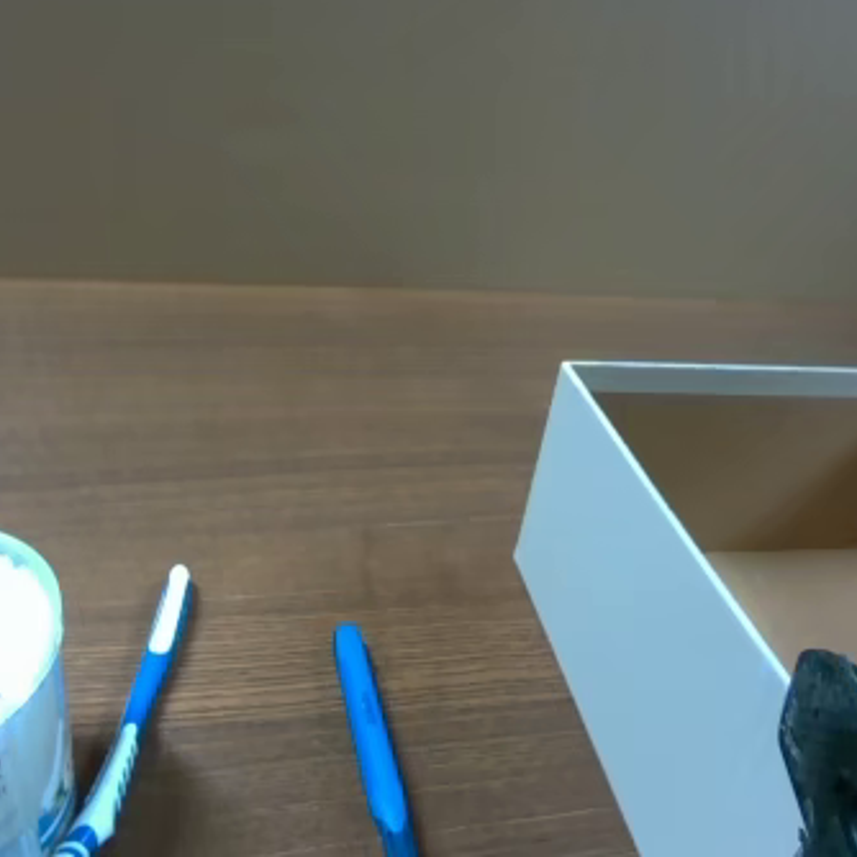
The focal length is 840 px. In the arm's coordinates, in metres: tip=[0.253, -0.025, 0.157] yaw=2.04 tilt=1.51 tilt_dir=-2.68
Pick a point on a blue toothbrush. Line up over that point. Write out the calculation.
Blue toothbrush: pixel (373, 745)
Where the gripper would land: below the image
Offset right in the image ≈ 0.013 m
Offset up in the image ≈ 0.114 m
Image right, in the arm's axes = (cos(yaw), sin(yaw)) = (cos(2.04), sin(2.04)) = (-0.452, 0.892)
Image up, in the arm's axes = (-sin(yaw), cos(yaw)) = (-0.892, -0.452)
Move = offset right × image right + offset up × image up = 0.013 × (-0.452, 0.892) + 0.114 × (-0.892, -0.452) = (-0.108, -0.040) m
New position = tip + move = (0.253, -0.025) + (-0.108, -0.040) = (0.145, -0.065) m
Length of the move = √((-0.108)² + (-0.040)²) = 0.115 m
Lined up before moving (within 0.02 m)? 0.115 ≥ 0.02, so no
